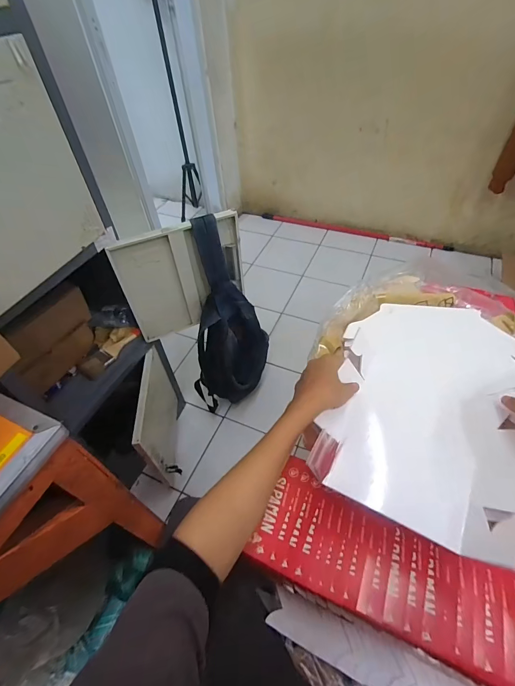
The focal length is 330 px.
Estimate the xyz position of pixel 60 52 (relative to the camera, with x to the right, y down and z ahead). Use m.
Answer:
(-0.588, -0.869, 0.997)

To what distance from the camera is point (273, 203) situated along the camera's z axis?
194.0cm

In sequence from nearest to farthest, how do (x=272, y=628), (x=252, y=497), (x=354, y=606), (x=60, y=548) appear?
1. (x=252, y=497)
2. (x=60, y=548)
3. (x=354, y=606)
4. (x=272, y=628)

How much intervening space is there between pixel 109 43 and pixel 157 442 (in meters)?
2.48

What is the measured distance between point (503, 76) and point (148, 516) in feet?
5.90

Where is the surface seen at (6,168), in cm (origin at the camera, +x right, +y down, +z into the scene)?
(-39.2, -27.4, 52.2)

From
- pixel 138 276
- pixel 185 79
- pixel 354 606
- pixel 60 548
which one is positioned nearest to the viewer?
pixel 60 548

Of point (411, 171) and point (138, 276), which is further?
point (411, 171)

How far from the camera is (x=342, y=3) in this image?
131.3cm

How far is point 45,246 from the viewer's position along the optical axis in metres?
0.60

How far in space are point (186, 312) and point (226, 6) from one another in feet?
4.53

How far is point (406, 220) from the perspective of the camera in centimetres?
179.3

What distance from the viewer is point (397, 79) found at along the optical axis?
1.42 metres

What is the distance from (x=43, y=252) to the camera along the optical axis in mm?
599

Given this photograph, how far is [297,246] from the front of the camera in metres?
1.75

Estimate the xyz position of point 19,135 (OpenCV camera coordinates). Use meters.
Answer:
(-0.373, -0.325, 0.523)

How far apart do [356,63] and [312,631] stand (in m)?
1.93

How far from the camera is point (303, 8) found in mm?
1355

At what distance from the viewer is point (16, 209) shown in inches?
21.62

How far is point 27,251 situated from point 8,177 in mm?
115

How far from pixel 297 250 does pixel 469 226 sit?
0.84 m

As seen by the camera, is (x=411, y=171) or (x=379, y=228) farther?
(x=379, y=228)

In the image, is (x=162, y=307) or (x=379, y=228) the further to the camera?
(x=379, y=228)
